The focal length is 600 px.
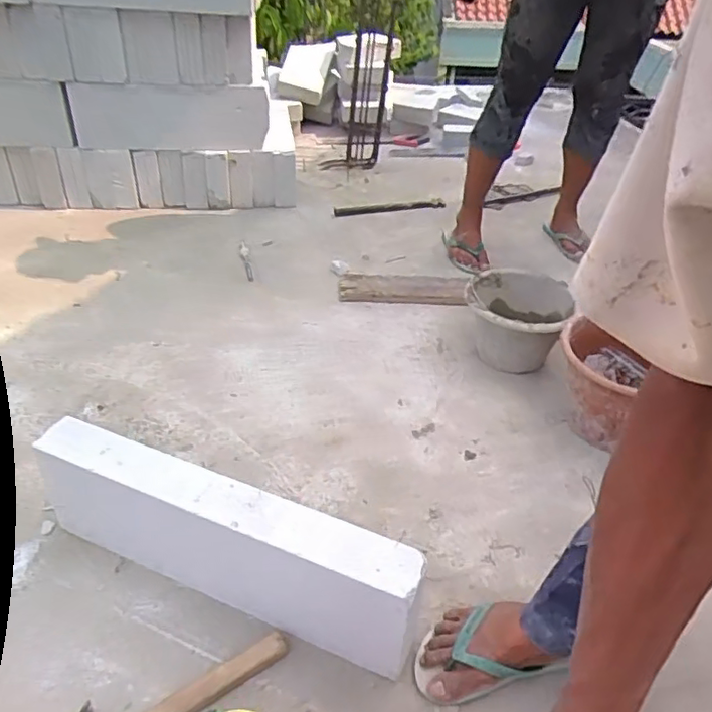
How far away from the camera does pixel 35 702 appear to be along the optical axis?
765 millimetres

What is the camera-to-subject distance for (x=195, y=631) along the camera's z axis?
2.834ft

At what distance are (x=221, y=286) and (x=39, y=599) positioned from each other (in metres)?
0.94

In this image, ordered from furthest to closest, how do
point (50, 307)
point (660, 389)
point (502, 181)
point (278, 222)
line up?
point (502, 181)
point (278, 222)
point (50, 307)
point (660, 389)

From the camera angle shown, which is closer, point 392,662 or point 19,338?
point 392,662

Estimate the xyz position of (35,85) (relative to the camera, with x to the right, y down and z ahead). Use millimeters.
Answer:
(-1015, -855, 1893)

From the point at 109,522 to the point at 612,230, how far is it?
87.1 centimetres

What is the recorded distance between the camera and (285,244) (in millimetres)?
1839

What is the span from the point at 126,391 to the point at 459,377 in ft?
2.39

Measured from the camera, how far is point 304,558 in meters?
0.74

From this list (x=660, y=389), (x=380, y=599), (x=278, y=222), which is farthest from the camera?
(x=278, y=222)

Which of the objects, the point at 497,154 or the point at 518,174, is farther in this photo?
the point at 518,174

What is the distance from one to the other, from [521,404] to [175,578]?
78.2 cm

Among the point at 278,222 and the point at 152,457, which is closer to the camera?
the point at 152,457

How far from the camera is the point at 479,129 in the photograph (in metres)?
1.60

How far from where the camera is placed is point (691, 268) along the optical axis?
0.759 feet

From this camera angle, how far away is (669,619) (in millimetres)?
347

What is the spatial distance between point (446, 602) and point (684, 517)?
65.3 centimetres

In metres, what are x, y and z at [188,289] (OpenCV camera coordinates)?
(-0.460, -0.184, 1.643)

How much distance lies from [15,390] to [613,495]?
4.047 feet

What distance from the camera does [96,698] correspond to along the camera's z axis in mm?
776

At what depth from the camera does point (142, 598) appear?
89.7 cm

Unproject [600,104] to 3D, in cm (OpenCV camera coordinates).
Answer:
(66.7, -68.7, 162.9)
